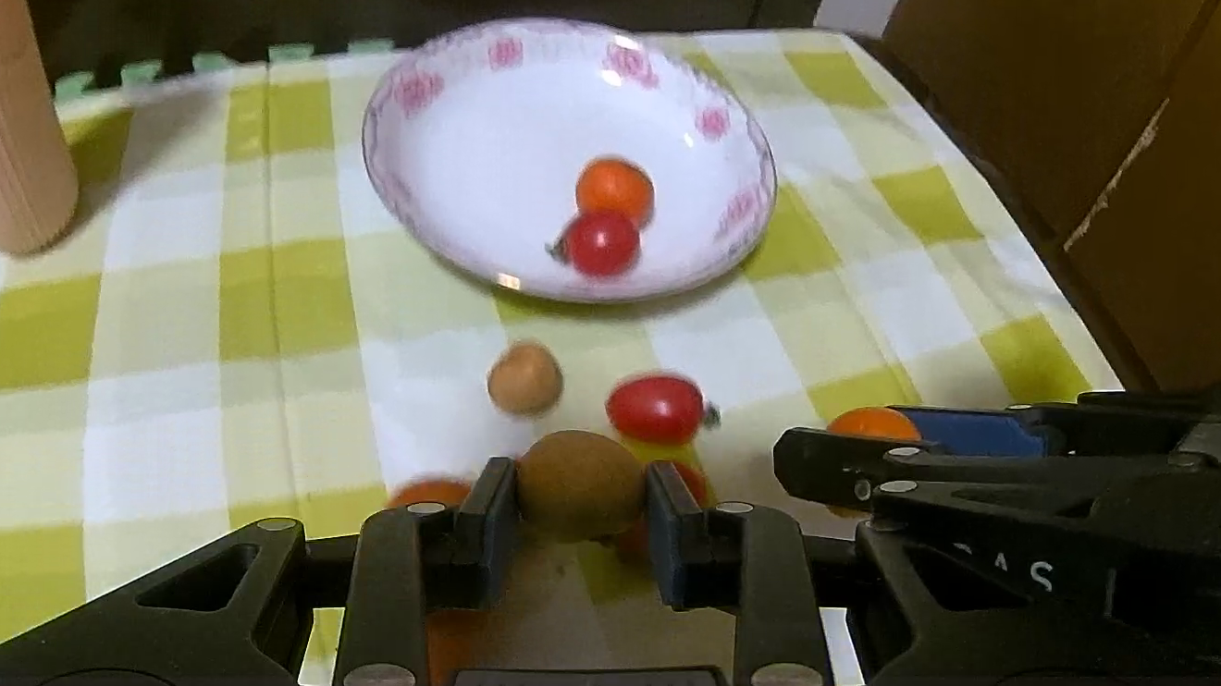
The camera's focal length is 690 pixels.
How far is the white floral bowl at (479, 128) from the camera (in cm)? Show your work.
Physical size ≈ 17.9 cm
Edge pixels: (362, 127), (776, 196)
Size in the image = √((776 - 362)² + (196 - 127)²) = 420 px
Distance from the camera = focal length · physical size / size in the image = 690 · 17.9 / 420 = 29.4 cm
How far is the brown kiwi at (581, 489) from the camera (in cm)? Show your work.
Physical size ≈ 2.3 cm
Edge pixels: (581, 431), (581, 540)
Size in the image = 540 - 431 = 109 px
Distance from the camera = focal length · physical size / size in the image = 690 · 2.3 / 109 = 14.6 cm
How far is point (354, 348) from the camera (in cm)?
24.8
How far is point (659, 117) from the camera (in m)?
0.342
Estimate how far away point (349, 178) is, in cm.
29.7
